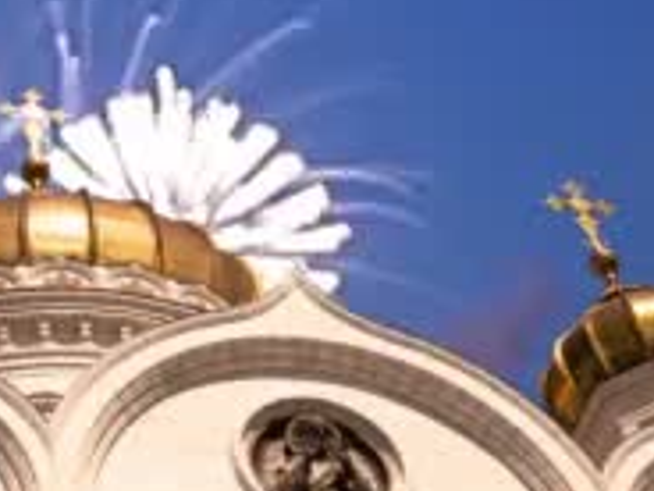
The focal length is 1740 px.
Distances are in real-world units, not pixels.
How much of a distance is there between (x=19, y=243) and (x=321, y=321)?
9.51 metres

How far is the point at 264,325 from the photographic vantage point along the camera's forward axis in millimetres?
21117

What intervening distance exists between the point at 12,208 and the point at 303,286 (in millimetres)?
9840

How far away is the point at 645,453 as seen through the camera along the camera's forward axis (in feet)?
72.3

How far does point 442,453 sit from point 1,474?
547 centimetres

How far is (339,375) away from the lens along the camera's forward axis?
2133 cm

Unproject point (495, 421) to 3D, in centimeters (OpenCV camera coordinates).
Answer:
(202, 213, 2141)

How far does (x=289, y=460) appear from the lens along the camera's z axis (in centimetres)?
2015

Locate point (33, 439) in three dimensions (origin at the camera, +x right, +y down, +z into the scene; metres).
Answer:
(-3.21, 2.13, 18.89)

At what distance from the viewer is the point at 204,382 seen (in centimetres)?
2058

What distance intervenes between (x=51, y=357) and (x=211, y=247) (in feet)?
15.8

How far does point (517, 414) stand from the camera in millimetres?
21494

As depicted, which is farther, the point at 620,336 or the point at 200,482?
the point at 620,336

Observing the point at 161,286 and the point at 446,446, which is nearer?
the point at 446,446

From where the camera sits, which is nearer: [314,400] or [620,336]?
[314,400]

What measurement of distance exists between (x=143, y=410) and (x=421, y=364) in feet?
11.9

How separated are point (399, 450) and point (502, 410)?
4.78ft

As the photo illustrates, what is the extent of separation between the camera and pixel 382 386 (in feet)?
70.4

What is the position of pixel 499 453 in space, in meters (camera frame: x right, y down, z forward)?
(2.06, 2.51, 21.33)

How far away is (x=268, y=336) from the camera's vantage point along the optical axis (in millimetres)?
21009

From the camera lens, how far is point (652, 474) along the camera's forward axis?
72.3 feet
